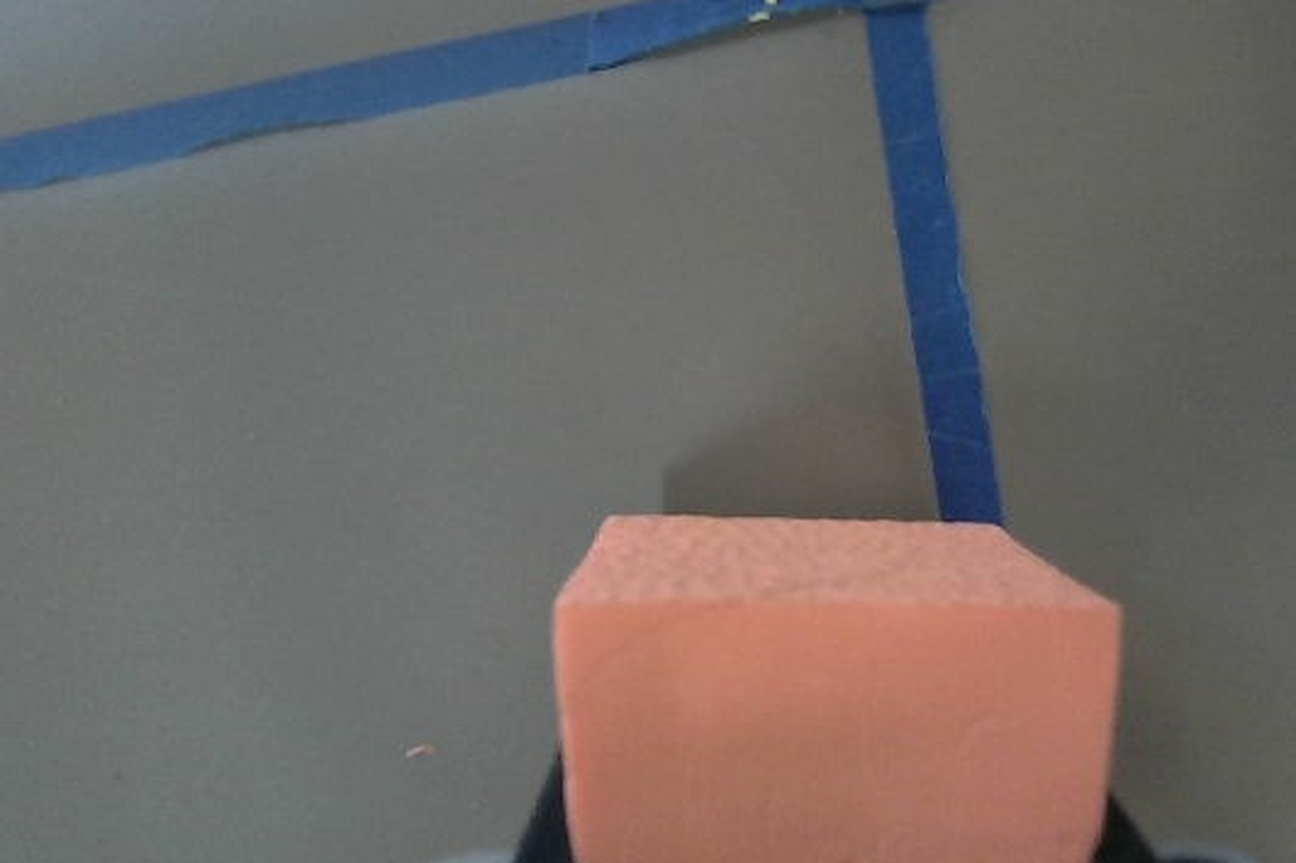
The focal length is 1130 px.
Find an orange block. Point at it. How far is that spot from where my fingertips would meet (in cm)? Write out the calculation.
Where the fingertips would meet: pixel (810, 782), depth ~ 16.0 cm
Orange block: pixel (836, 725), depth ~ 12.0 cm
Forward = object depth - fingertip depth = 12.0 - 16.0 = -4.0 cm
Right of the fingertips ~ 0.0 cm
Down from the fingertips ~ -2.1 cm
Distance = sqrt(forward**2 + right**2 + down**2) = sqrt((-4.0)**2 + 0.0**2 + (-2.1)**2) = 4.5 cm
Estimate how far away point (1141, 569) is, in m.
0.18
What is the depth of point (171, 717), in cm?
20.2
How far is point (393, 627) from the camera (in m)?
0.20
